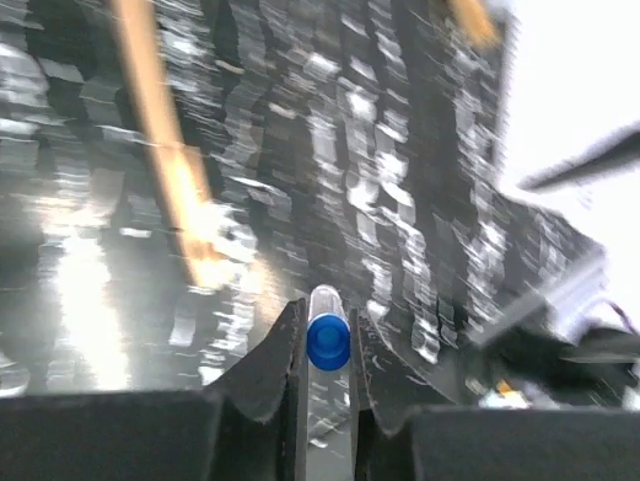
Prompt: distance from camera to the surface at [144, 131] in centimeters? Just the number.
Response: 29.4

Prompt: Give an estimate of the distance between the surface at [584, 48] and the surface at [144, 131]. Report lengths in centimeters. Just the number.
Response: 59.9

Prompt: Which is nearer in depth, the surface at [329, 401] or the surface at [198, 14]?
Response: surface at [198, 14]

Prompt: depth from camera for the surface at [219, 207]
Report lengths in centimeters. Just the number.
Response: 32.8

